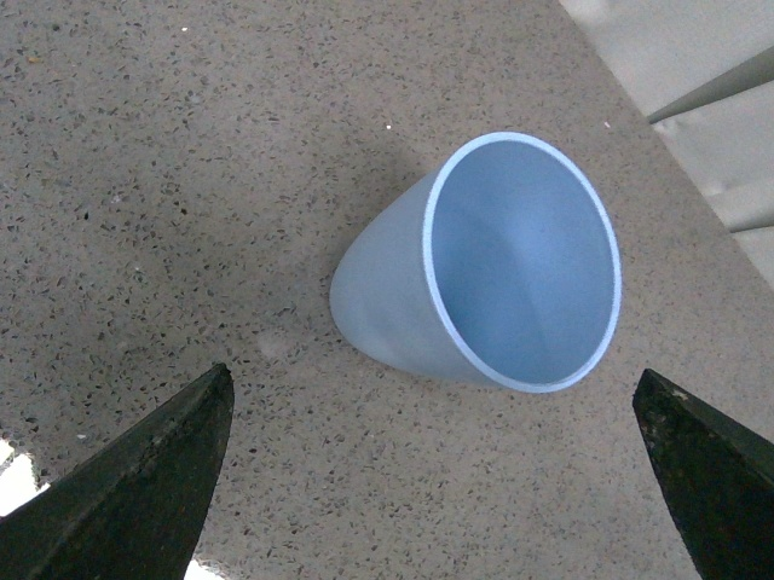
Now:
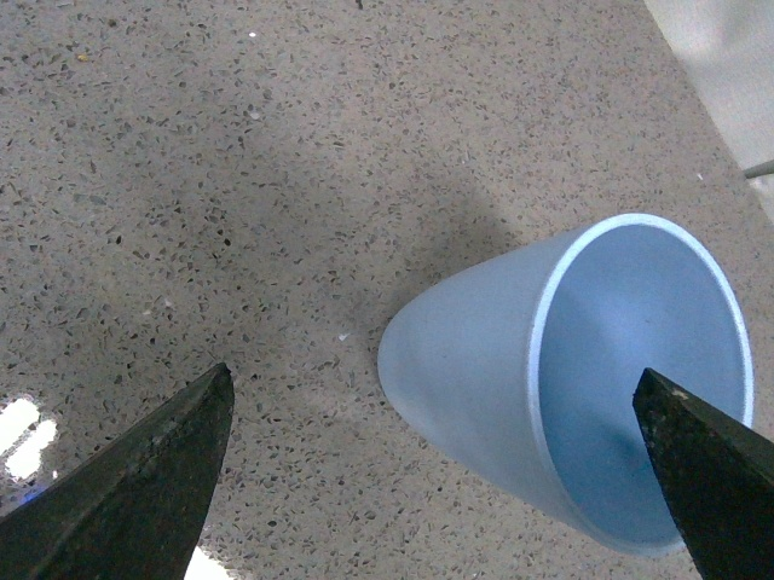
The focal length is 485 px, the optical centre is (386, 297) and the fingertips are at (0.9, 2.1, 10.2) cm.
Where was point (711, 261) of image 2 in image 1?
[574, 168]
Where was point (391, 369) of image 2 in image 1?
[341, 309]
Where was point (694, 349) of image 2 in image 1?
[576, 247]
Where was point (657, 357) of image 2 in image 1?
[552, 260]
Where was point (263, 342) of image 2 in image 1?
[225, 295]
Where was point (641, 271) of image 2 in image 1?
[524, 186]
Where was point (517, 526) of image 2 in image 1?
[473, 439]
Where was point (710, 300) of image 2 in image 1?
[580, 202]
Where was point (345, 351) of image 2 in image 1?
[300, 297]
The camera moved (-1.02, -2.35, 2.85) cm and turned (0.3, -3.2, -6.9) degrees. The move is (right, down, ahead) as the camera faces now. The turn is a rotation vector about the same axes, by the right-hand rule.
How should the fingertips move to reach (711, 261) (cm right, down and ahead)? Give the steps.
Match in image 1: (574, 168)
Lens distortion: small
Corrected for the turn = (574, 168) rotated by (-0.3, 3.2, 6.9) degrees = (620, 193)
Disparity in x = 620 − 711 = -91 px
Pixels from centre = 620 − 386 = 234 px
Depth = (focal length × move right − pixels from centre × move ahead) / disparity = (485 × (-1.02) − 234 × 2.85) / (-91) = (-494.7 − 666.9) / (-91) = -1161.6 / (-91) = 12.8 cm
Right of the camera = (x − centre x) × depth / focal length = (711 − 386) × 12.8 / 485 = 8.6 cm
Down from the camera = (y − centre y) × depth / focal length = (261 − 297) × 12.8 / 485 = -1.0 cm
Offset = (right, down, depth) − fingertips = (8.6, -1.0, 12.8) − (0.9, 2.1, 10.2) = (7.7, -3.1, 2.6) cm
Between the fingers? no
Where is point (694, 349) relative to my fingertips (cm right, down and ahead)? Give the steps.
Match in image 1: (576, 247)
Lens distortion: small
Corrected for the turn = (576, 247) rotated by (-0.3, 3.2, 6.9) degrees = (612, 274)
Disparity in x = 612 − 694 = -82 px
Pixels from centre = 612 − 386 = 226 px
Depth = (focal length × move right − pixels from centre × move ahead) / disparity = (485 × (-1.02) − 226 × 2.85) / (-82) = (-494.7 − 644.1) / (-82) = -1138.8 / (-82) = 13.9 cm
Right of the camera = (x − centre x) × depth / focal length = (694 − 386) × 13.9 / 485 = 8.8 cm
Down from the camera = (y − centre y) × depth / focal length = (349 − 297) × 13.9 / 485 = 1.5 cm
Offset = (right, down, depth) − fingertips = (8.8, 1.5, 13.9) − (0.9, 2.1, 10.2) = (7.9, -0.6, 3.7) cm
Between the fingers? no
